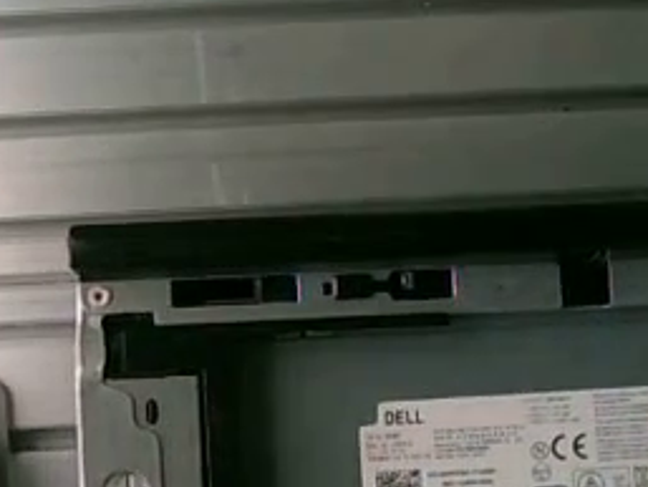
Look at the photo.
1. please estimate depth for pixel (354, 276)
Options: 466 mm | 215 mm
215 mm
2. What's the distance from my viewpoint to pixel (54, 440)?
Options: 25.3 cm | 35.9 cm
35.9 cm
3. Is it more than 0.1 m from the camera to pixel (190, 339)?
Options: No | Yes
Yes
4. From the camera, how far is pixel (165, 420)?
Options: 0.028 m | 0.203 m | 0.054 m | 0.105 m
0.203 m
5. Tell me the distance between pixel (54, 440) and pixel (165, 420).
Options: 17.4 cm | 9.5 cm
17.4 cm
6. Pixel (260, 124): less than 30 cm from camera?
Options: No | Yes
No
